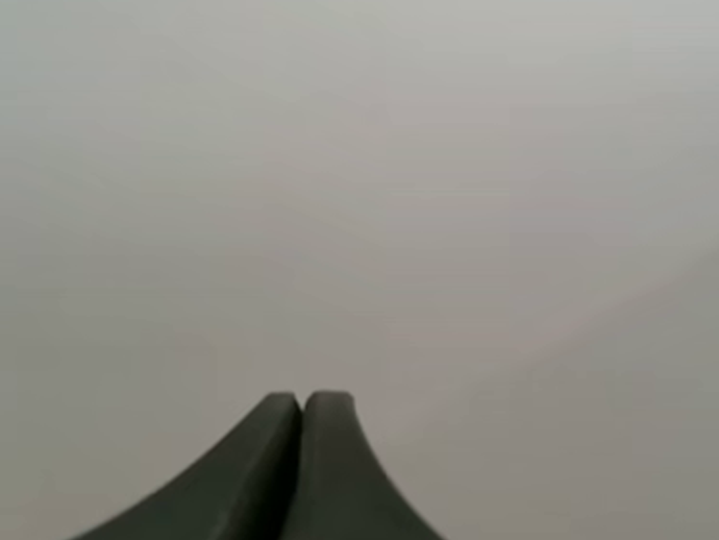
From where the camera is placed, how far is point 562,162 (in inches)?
17.88

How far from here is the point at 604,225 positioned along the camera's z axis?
463 mm

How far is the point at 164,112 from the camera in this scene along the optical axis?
0.448m

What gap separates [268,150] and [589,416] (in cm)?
27.0

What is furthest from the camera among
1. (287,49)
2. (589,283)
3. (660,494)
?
(660,494)

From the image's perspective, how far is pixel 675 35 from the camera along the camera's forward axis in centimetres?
43.6

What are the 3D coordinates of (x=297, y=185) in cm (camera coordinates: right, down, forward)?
(-3.8, -5.2, 45.8)

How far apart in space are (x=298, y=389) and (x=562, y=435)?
0.176 meters

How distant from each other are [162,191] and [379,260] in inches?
5.51

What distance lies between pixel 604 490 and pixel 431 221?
0.219 m

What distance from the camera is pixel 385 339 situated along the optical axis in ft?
1.575

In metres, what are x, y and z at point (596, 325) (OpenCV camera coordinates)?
(0.153, 0.036, 0.477)

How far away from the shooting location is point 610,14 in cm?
43.3

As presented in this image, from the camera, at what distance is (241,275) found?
1.547 ft

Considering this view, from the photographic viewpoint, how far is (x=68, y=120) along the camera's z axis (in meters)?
0.448

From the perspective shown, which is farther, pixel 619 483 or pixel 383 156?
pixel 619 483

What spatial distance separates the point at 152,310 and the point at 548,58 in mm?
291

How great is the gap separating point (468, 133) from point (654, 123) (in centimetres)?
11.6

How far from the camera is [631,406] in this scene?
1.606 feet

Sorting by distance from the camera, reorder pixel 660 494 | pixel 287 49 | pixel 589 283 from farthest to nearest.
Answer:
pixel 660 494 → pixel 589 283 → pixel 287 49

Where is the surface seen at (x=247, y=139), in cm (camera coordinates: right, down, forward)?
(-6.8, -8.0, 45.1)

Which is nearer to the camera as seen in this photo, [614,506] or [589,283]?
[589,283]

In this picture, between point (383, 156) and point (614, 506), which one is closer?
point (383, 156)
